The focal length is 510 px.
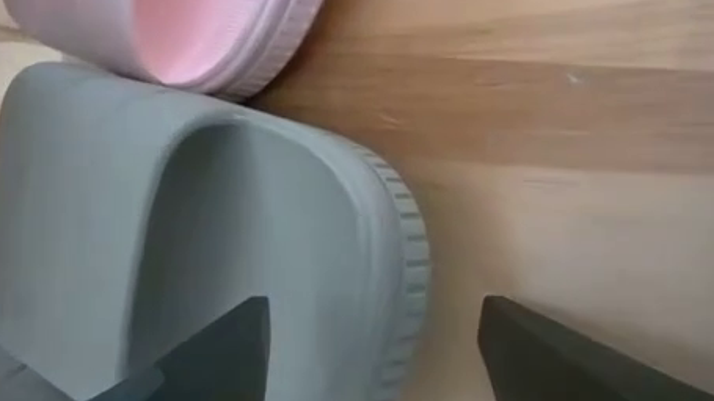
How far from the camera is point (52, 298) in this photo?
13.7cm

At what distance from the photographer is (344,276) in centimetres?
11.6

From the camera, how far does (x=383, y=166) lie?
0.387 feet

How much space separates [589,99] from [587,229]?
26 mm

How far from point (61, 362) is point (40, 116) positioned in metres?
0.071

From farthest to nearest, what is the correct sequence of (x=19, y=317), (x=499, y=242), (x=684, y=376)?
(x=19, y=317), (x=499, y=242), (x=684, y=376)

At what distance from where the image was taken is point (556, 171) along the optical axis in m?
0.107

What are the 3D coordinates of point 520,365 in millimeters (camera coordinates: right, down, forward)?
(29, 29, 90)

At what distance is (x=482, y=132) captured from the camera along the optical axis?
0.118m

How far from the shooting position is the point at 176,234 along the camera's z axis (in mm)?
140

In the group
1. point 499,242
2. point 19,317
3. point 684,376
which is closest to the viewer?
point 684,376

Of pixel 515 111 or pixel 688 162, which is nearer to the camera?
pixel 688 162

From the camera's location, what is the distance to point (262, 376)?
0.301ft

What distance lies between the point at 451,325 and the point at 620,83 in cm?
6.2

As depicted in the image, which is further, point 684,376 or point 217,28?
point 217,28

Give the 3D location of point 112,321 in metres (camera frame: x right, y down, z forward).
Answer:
(-0.060, 0.030, 0.121)

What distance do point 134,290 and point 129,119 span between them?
0.141 feet

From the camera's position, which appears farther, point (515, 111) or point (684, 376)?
point (515, 111)

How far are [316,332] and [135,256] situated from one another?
1.84 inches

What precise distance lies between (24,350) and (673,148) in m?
0.174

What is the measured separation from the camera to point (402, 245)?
10.5 centimetres

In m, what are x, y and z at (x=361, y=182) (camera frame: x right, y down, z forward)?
(0.001, -0.004, 0.107)

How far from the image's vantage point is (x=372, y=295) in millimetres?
102
